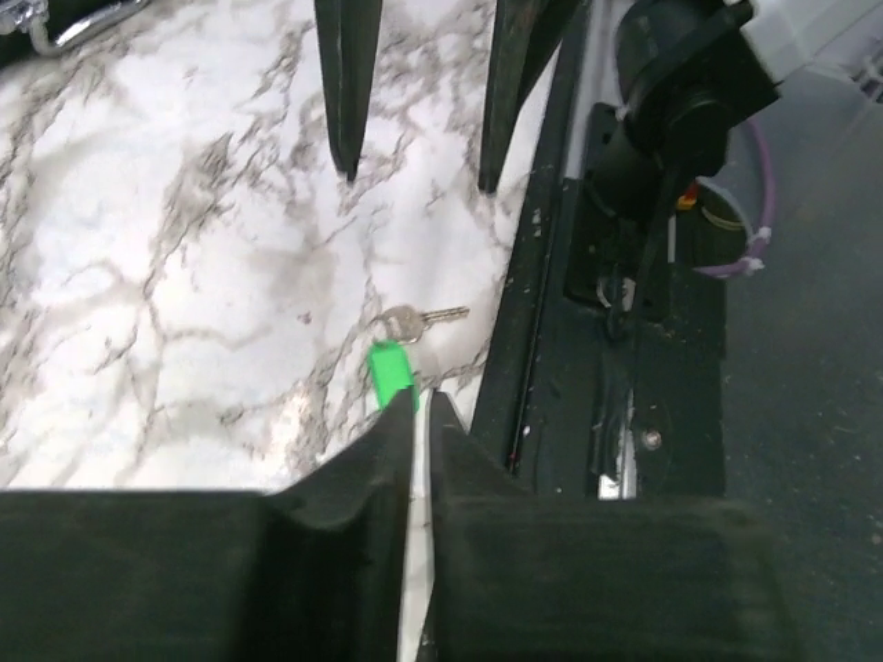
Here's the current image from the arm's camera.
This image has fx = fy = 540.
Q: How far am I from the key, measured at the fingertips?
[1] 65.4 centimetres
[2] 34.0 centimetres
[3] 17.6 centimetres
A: 3
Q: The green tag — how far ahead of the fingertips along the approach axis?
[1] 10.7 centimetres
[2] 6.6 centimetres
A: 1
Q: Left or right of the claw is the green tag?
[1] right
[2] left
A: 2
